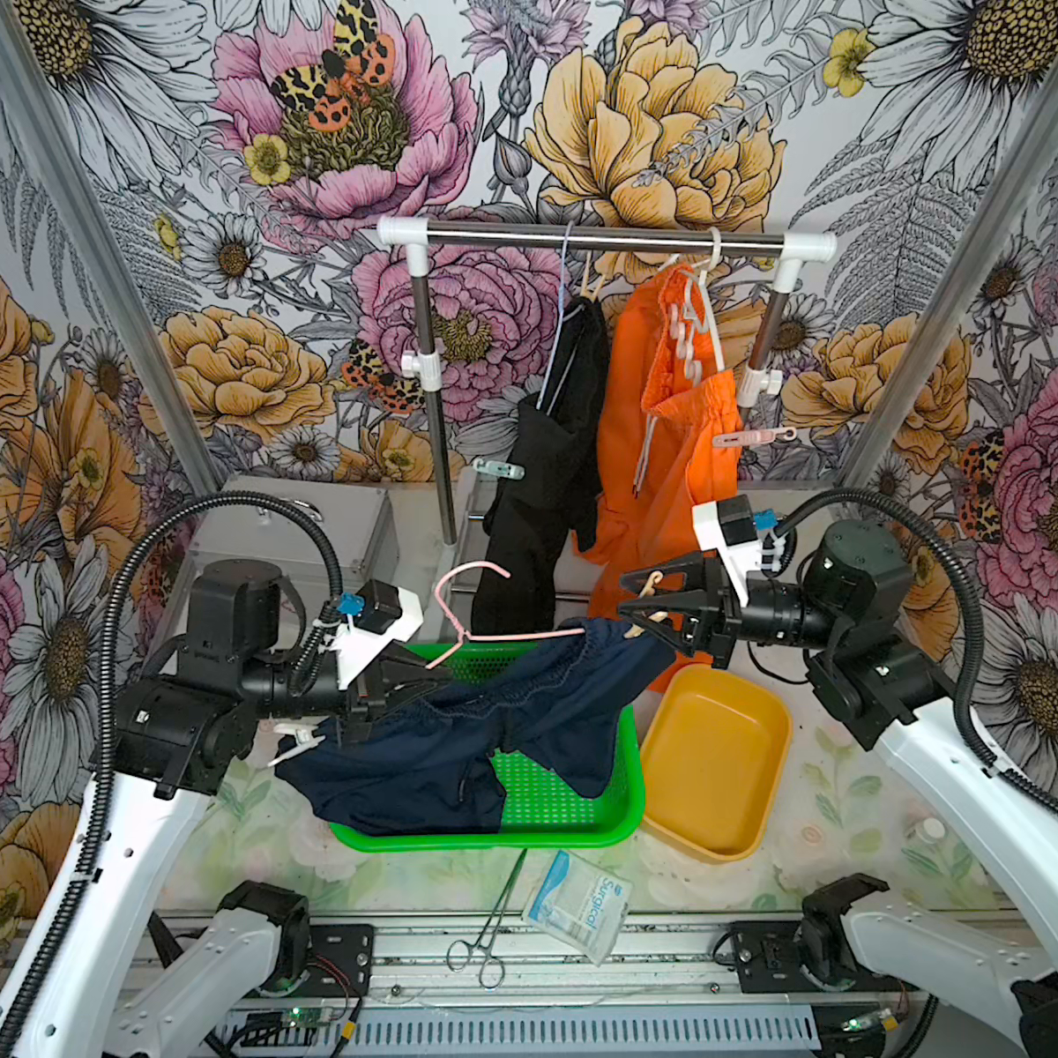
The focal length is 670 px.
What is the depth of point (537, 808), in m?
0.864
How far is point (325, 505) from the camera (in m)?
0.982
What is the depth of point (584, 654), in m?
0.614
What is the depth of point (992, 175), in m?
0.864
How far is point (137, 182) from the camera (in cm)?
86.6
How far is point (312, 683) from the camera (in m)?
0.532
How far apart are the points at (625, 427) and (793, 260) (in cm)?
35.6
